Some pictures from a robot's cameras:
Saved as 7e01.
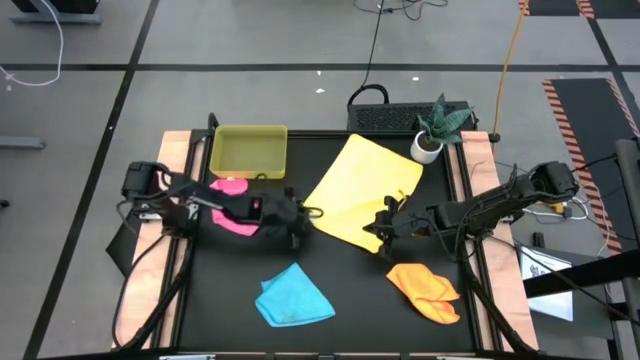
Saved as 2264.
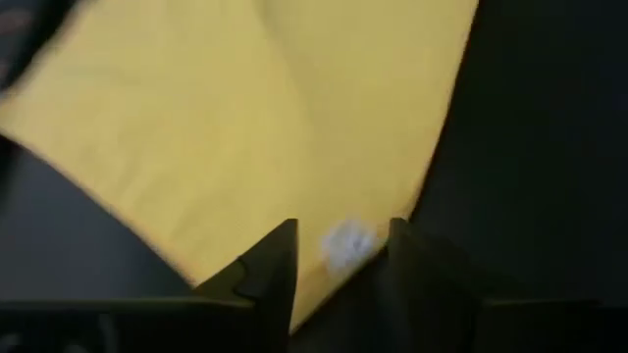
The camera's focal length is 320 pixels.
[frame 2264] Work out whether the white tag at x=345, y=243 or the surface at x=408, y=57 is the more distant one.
the surface at x=408, y=57

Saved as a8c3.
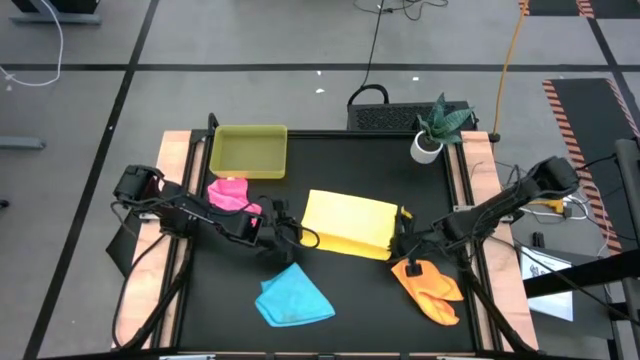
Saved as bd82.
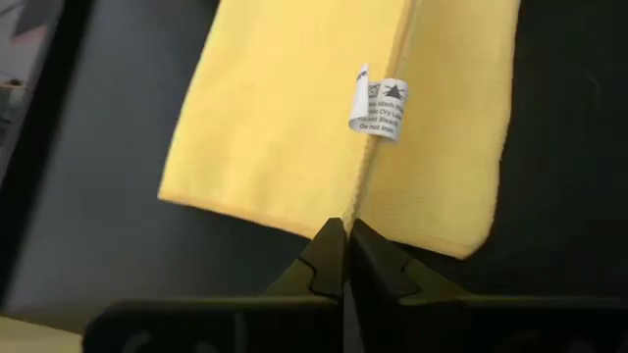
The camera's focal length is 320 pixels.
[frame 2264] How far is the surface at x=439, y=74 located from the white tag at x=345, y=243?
10.3 centimetres

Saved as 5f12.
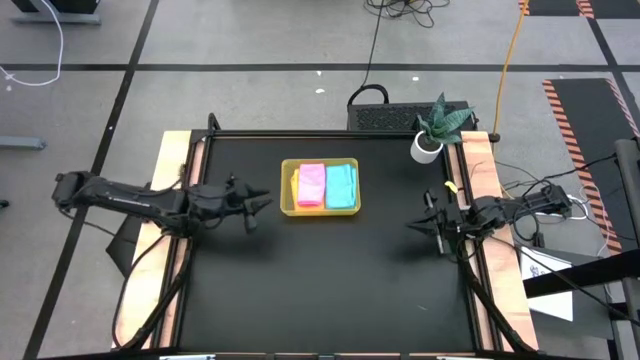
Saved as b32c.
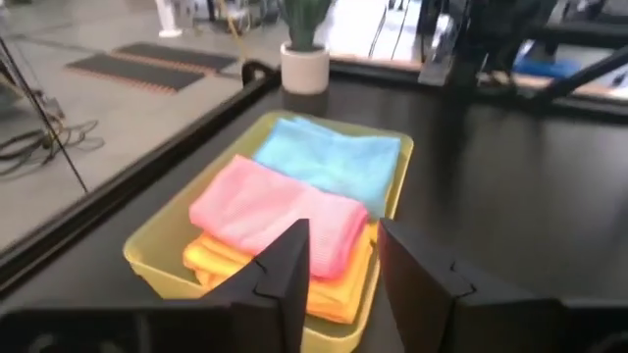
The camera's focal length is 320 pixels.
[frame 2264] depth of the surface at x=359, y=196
15.8 centimetres

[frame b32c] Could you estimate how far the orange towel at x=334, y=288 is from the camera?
25.4 centimetres

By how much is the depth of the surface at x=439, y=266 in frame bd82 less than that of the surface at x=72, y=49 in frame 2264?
17.8 centimetres

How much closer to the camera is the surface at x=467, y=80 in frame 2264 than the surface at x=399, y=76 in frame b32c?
50.1 centimetres

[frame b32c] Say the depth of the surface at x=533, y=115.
54.3 centimetres

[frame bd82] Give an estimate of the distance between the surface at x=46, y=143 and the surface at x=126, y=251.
19.3 centimetres

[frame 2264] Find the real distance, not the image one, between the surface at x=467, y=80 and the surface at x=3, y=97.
40.9 centimetres

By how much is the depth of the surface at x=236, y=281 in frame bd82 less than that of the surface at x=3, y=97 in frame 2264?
12.6 centimetres

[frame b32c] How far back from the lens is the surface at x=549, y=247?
31.7 centimetres

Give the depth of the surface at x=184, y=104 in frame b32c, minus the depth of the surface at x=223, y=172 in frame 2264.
240.5 centimetres

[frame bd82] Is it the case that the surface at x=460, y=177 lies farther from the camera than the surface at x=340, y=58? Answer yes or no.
no

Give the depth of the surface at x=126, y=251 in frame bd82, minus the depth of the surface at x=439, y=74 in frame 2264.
5.8 centimetres

